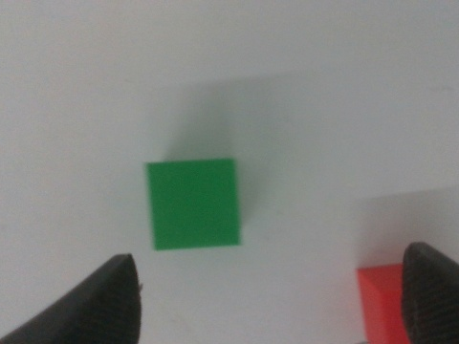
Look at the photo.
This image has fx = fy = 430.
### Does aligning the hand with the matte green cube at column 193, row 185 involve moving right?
No

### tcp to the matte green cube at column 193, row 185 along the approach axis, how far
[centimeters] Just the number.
11.7

